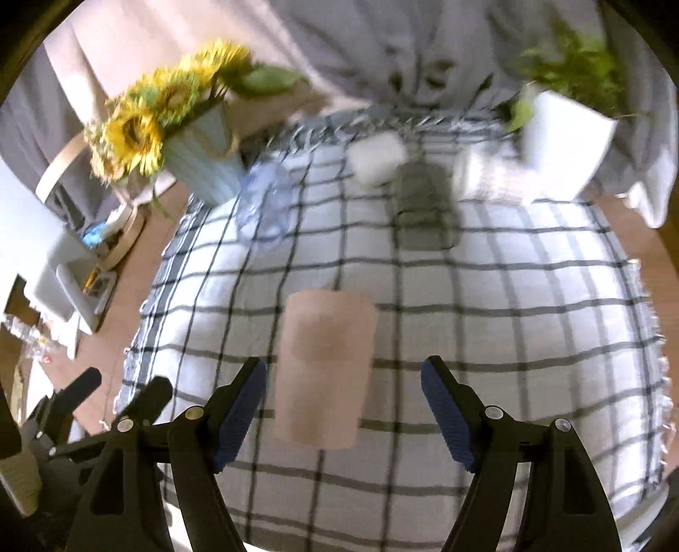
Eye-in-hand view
Hey, how wide's the pink-beige cup at (329, 328), in metres? Digits only.
0.066
The cloth at (536, 313) or the pink-beige cup at (329, 328): which one is farther away from the camera?
cloth
